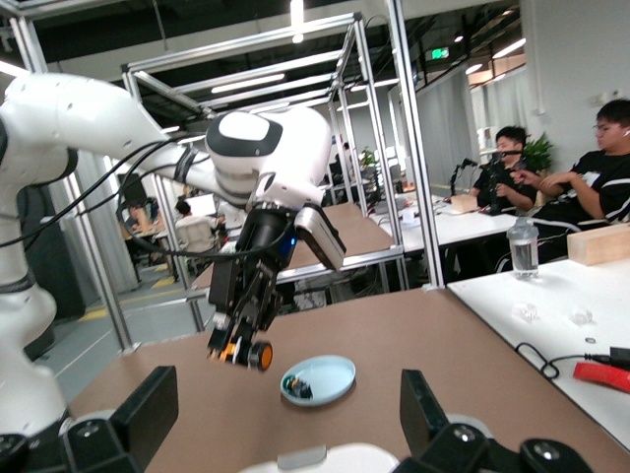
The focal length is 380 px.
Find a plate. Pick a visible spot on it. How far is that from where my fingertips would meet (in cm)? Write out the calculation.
Where the fingertips would meet: at (292, 377), depth ≈ 16.4 cm
Plate: at (329, 373), depth ≈ 94.3 cm
Ahead = object depth - fingertip depth = 94.3 - 16.4 = 77.9 cm
Right of the fingertips ≈ 4.0 cm
Down from the fingertips ≈ 27.7 cm
Total distance = sqrt(ahead^2 + right^2 + down^2) = sqrt(77.9^2 + 4.0^2 + 27.7^2) = 82.8 cm
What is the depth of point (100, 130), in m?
0.56
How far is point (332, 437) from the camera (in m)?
0.74
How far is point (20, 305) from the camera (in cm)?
69.8
